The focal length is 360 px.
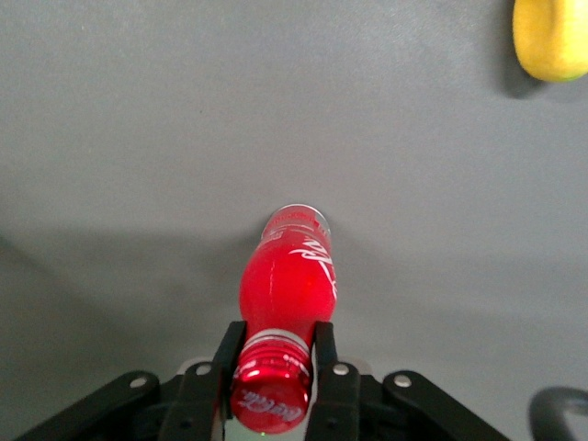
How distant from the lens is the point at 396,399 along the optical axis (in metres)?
0.10

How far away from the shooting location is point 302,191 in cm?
28.2

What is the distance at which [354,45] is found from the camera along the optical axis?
25.7 cm

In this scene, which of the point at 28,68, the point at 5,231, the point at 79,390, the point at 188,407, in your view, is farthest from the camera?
the point at 79,390

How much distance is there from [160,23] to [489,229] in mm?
301

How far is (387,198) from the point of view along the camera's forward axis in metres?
0.29

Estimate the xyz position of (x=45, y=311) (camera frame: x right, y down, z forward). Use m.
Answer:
(-0.215, 0.077, 0.298)

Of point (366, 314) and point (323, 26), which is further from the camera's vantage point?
point (366, 314)

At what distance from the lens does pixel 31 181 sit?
0.27m

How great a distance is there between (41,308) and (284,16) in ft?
1.00

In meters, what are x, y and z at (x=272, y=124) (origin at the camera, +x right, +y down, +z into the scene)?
(-0.020, -0.073, 0.268)

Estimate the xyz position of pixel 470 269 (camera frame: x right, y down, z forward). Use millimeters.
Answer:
(150, 42, 306)

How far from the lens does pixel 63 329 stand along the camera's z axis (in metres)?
0.30

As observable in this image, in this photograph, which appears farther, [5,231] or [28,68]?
[5,231]

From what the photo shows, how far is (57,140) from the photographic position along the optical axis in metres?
0.26

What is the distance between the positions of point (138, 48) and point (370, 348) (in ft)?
1.01

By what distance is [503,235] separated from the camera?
11.78 inches

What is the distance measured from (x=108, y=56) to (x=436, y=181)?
26.4cm

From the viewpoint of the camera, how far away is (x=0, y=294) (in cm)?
29.2

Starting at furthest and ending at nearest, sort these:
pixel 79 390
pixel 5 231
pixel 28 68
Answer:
pixel 79 390, pixel 5 231, pixel 28 68

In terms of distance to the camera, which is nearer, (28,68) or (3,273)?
(28,68)

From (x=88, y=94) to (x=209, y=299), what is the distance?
0.600 ft

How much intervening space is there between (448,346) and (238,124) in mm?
270
